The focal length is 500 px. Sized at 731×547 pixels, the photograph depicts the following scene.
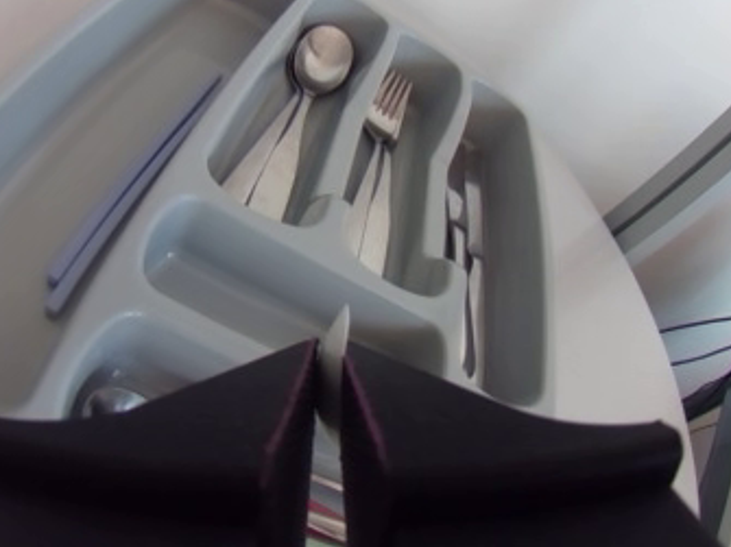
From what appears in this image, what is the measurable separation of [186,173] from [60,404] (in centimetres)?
9.8

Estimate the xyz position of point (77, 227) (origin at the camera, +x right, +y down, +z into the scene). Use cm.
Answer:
(-12.3, -1.7, 18.8)

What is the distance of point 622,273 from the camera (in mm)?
458

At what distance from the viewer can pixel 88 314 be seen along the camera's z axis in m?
0.14

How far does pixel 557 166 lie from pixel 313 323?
1.313 ft

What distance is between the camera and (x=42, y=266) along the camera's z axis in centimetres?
17.0

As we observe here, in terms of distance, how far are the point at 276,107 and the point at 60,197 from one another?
15.1 centimetres

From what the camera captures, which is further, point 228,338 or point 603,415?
point 603,415

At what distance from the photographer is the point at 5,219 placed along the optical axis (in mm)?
169

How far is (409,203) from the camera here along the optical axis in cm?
30.3

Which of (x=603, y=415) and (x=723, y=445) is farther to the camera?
(x=723, y=445)

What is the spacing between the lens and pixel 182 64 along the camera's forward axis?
0.28 meters

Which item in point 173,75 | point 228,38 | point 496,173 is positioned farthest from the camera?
point 496,173

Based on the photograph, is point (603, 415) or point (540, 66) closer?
point (603, 415)

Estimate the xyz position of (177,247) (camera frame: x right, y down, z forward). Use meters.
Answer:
(-0.074, -0.009, 0.186)

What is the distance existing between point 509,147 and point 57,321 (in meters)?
0.32

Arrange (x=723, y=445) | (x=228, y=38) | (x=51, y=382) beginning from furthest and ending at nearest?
(x=723, y=445), (x=228, y=38), (x=51, y=382)

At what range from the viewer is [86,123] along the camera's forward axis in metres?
0.21

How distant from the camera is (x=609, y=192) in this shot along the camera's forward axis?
29.57 inches

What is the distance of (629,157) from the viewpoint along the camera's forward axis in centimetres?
69.4

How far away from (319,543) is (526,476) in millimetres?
157

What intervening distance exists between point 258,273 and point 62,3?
0.24m

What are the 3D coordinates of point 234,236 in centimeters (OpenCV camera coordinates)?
(-5.0, -1.4, 18.4)
